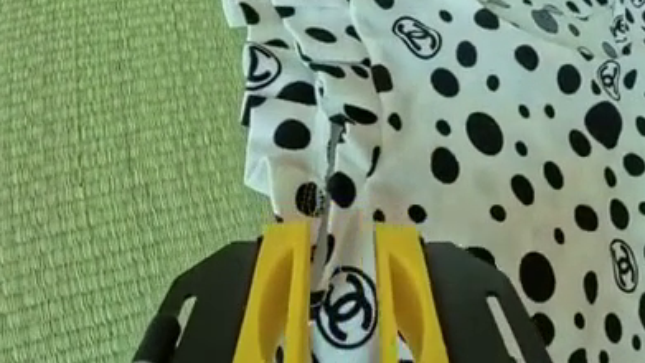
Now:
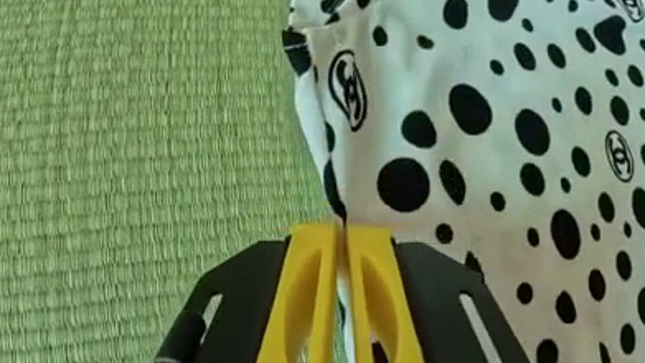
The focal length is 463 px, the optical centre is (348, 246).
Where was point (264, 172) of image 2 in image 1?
[179, 226]
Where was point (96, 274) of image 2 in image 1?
[37, 347]
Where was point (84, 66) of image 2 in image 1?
[4, 153]
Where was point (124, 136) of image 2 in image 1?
[46, 213]
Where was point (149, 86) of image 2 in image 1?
[63, 162]
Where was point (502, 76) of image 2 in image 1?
moved
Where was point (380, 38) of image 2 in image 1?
moved
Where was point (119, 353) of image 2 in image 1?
out of view
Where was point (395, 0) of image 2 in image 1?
moved
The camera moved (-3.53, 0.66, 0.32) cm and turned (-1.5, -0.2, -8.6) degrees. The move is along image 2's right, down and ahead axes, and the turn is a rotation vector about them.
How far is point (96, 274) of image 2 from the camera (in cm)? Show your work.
Match in image 1: (37, 347)
Lens distortion: too large to triangulate
Depth ~ 15.9 cm
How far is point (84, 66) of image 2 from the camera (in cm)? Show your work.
Match in image 1: (4, 153)
Lens distortion: too large to triangulate
Depth ~ 17.0 cm
